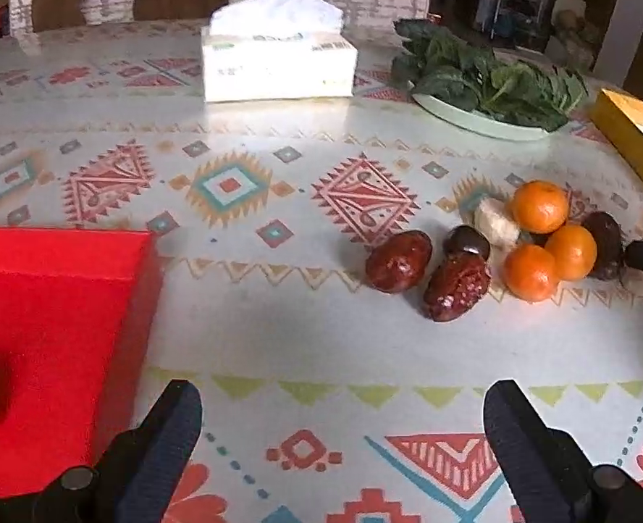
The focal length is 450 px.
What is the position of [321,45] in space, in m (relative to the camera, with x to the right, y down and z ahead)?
(-0.002, -0.195, 0.369)

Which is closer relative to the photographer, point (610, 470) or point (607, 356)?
point (610, 470)

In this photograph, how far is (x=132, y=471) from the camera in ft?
0.244

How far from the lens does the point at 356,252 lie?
261 millimetres

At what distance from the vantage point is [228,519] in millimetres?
150

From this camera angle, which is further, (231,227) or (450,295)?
(231,227)

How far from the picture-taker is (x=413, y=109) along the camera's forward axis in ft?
1.342

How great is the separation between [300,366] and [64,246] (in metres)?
0.137

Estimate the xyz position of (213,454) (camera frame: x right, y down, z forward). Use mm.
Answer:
(-45, 79, 168)

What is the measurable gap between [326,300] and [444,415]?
0.085 metres

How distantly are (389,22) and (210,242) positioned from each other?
776 millimetres

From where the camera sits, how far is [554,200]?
246 millimetres

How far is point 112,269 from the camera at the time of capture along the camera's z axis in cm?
21.9

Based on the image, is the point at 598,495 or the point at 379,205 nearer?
the point at 598,495

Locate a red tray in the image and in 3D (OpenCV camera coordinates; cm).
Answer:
(6, 300), at (-17.8, 2.1, 20.5)

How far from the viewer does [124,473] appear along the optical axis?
0.241ft

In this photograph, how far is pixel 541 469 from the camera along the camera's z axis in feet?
0.239

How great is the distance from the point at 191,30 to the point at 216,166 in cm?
36.9
